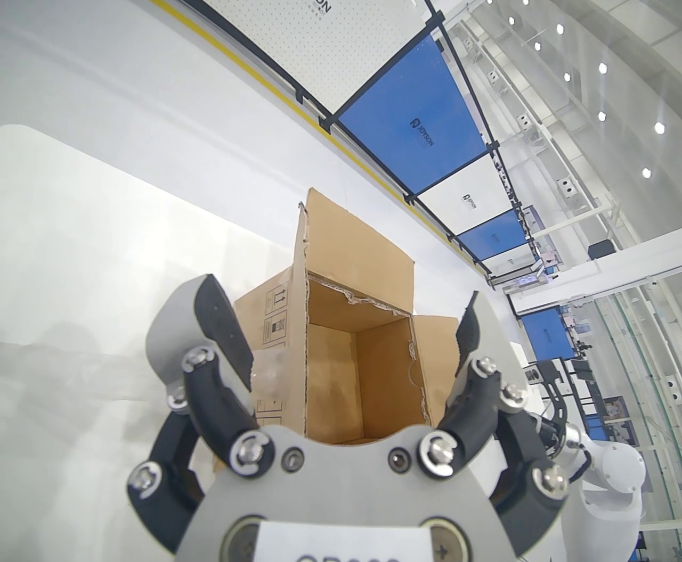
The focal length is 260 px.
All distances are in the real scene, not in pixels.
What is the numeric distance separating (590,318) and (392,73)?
6.556 metres

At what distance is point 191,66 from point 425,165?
224.8cm

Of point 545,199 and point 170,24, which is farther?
point 545,199

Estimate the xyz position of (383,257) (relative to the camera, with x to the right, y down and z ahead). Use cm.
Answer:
(6.7, -4.4, 47.1)

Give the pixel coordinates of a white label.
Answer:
(341, 542)

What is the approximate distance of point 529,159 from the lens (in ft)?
16.681

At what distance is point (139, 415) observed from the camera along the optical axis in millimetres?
281

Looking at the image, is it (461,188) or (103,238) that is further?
(461,188)

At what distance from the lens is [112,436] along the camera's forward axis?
0.257 metres

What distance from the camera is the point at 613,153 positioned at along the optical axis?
14.891ft

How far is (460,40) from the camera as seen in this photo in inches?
184.69

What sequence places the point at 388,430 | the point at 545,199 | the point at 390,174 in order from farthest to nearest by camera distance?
the point at 545,199 → the point at 390,174 → the point at 388,430

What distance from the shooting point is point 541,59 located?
4799 millimetres

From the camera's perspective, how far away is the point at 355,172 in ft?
7.843

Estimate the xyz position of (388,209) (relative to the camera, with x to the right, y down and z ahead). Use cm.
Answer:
(42.6, -75.8, 268.3)

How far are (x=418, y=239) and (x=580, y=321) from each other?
5.175 m

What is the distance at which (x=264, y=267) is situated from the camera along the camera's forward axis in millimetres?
490

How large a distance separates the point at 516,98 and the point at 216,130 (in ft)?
20.039
